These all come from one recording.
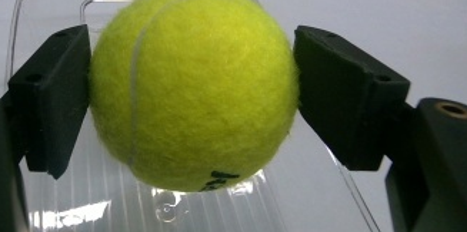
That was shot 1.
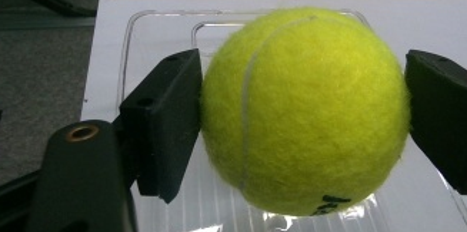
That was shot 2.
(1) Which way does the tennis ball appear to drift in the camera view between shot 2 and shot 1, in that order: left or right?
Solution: left
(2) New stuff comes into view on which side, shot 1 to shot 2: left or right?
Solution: left
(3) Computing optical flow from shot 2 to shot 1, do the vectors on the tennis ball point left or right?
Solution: left
